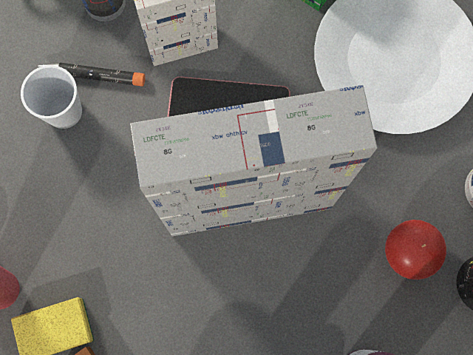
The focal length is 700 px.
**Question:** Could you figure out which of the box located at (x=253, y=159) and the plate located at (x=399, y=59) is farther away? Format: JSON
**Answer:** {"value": "plate"}

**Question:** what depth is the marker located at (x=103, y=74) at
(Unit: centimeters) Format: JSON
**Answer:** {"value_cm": 92.6}

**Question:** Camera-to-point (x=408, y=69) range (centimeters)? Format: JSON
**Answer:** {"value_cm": 94.1}

